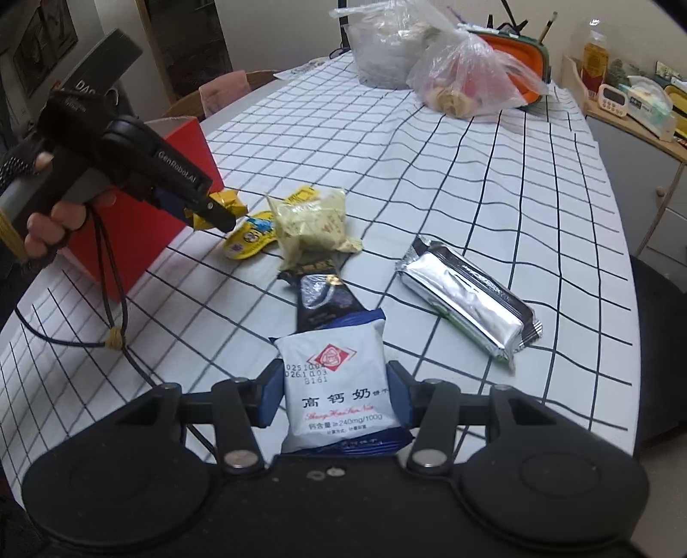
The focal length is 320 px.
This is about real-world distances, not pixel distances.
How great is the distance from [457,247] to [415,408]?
0.697ft

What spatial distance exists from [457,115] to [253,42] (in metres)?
1.013

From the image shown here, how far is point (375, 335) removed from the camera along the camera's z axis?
0.144 meters

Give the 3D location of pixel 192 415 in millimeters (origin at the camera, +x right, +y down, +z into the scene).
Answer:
(-44, 37, 84)

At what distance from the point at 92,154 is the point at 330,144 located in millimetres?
340

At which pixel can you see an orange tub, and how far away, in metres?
[518, 53], 0.369 metres

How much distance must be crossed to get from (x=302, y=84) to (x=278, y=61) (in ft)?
1.815

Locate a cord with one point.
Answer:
(116, 339)

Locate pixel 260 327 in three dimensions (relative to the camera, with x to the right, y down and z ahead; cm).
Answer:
(-6.2, 2.8, 24.9)

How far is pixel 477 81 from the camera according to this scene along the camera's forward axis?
0.382 m

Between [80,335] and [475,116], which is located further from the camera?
[475,116]

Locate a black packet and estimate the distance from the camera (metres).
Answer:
(322, 296), 0.223 metres

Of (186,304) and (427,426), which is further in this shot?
(186,304)

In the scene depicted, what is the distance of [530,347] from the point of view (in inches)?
7.89

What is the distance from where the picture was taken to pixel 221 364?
0.233 meters

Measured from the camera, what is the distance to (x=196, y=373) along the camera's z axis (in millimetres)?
230

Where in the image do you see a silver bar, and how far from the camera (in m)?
[464, 296], 0.214 m

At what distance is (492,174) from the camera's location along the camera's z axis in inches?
13.14

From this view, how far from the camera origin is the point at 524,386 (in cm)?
18.6

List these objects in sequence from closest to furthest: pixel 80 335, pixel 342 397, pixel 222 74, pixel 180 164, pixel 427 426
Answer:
pixel 427 426 < pixel 342 397 < pixel 180 164 < pixel 80 335 < pixel 222 74

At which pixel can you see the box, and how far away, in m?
(129, 241), 0.284 m

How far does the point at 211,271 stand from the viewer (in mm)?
297
